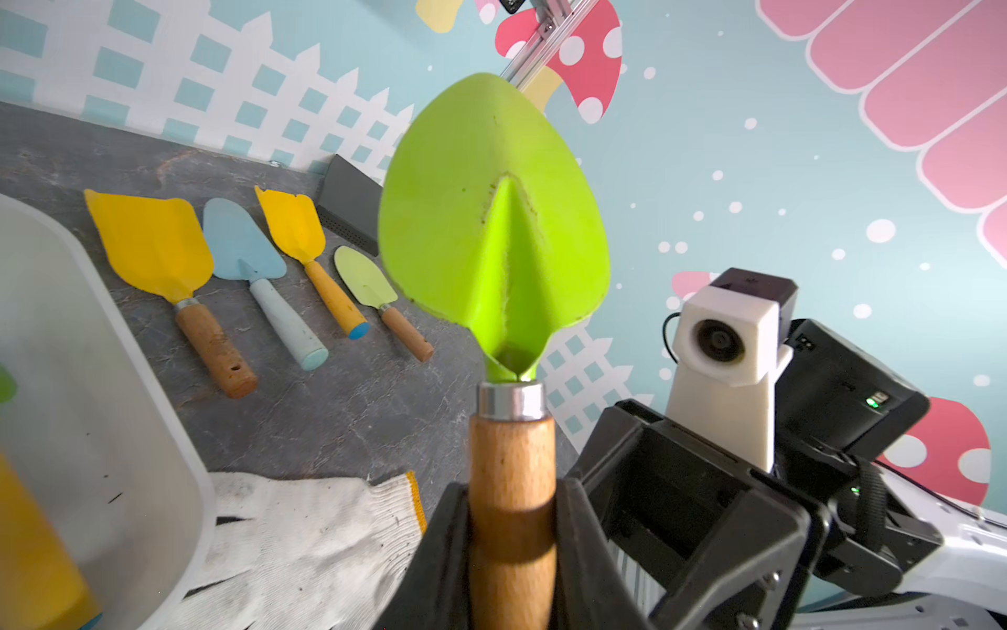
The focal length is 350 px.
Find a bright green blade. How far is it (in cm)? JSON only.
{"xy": [368, 285], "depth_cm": 47.8}
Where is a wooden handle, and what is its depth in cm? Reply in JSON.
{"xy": [232, 373], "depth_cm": 26.2}
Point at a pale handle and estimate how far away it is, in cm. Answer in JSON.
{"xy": [309, 353], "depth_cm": 31.2}
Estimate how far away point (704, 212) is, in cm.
59.1
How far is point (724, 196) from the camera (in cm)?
57.8
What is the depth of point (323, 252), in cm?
45.7
